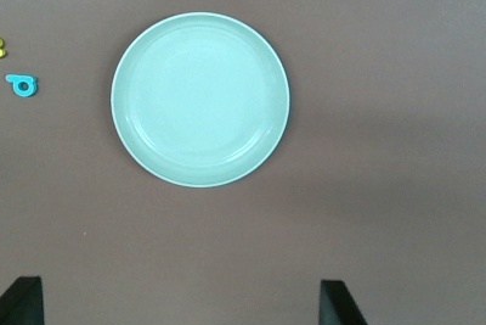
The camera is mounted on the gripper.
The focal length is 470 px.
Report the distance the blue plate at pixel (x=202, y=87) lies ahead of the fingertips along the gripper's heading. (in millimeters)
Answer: 383 millimeters
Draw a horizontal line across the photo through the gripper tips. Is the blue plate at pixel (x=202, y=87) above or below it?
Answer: Above
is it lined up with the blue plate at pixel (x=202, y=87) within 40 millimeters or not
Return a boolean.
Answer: False
